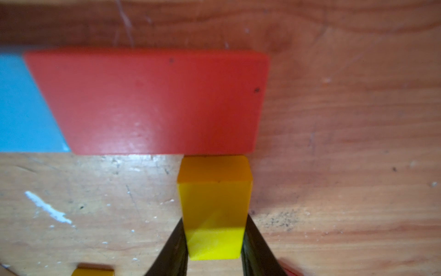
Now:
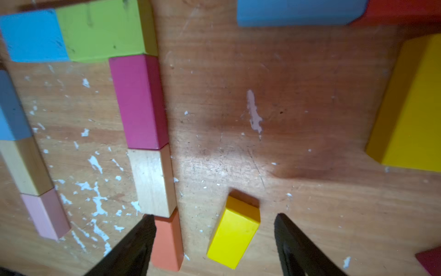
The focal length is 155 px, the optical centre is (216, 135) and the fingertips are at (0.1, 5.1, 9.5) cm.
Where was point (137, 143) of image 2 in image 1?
out of view
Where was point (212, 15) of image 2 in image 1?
out of view
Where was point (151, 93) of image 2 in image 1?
out of view
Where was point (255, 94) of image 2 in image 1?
[38, 194]
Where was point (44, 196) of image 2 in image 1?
out of view
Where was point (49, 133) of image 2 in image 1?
out of view
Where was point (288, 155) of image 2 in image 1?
[115, 236]
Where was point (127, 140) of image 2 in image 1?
out of view
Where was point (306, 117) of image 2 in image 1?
[112, 209]
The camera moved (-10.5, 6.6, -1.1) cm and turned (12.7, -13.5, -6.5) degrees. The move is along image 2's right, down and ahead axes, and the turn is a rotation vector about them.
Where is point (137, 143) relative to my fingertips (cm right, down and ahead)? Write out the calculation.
Match in image 1: out of view, so can't triangulate
Estimated depth: about 12.1 cm
Right of the camera = (x - centre x) * depth / focal length = (137 - 216) * 12.1 / 155 = -6.2 cm
Down from the camera = (y - centre y) * depth / focal length = (143 - 135) * 12.1 / 155 = 0.6 cm
From the fingertips = (right, down, depth) - fingertips = (-6.2, 0.6, 12.1) - (0.1, 5.1, 9.5) = (-6.3, -4.5, 2.6) cm
Is that point where the fingertips would close? no
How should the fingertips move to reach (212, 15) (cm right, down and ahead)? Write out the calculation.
Match in image 1: out of view, so can't triangulate
Estimated depth: about 9.8 cm
Right of the camera: about -0.2 cm
Down from the camera: about -7.0 cm
From the fingertips = (right, down, depth) - fingertips = (-0.2, -7.0, 9.8) - (0.1, 5.1, 9.5) = (-0.3, -12.1, 0.3) cm
Is that point where the fingertips would close? no
